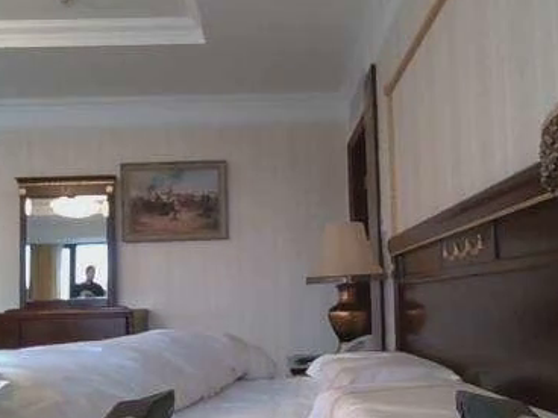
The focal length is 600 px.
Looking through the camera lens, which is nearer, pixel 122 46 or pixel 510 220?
pixel 510 220

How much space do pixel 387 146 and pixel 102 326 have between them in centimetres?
219.2

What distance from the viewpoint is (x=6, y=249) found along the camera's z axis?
4417mm

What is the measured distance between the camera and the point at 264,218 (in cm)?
449.0

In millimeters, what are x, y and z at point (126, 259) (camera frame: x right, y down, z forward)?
(-1136, 382, 4424)

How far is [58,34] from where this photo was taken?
363.3 centimetres

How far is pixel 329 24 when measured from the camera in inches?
139.11

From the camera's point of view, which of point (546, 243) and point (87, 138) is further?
point (87, 138)

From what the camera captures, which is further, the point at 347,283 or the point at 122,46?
the point at 122,46

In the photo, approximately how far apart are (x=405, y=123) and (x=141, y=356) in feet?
5.355

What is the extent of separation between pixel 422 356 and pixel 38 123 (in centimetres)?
351.4

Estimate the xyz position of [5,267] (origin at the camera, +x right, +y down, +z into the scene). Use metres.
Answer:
(-2.032, 0.436, 4.396)

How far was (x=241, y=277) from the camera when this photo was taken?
441.7 centimetres

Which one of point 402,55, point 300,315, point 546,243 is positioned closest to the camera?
point 546,243

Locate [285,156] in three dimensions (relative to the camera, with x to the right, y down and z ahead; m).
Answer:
(0.052, -0.391, 4.566)

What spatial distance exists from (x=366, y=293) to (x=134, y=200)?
1.967 m

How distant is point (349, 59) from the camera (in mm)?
4020

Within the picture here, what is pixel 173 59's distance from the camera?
3937mm

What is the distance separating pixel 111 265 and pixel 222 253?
0.820m

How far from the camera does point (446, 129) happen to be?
2.098 m

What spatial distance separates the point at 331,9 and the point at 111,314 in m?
2.329

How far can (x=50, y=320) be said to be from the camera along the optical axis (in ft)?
12.732

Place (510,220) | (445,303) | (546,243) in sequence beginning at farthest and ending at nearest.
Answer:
1. (445,303)
2. (510,220)
3. (546,243)
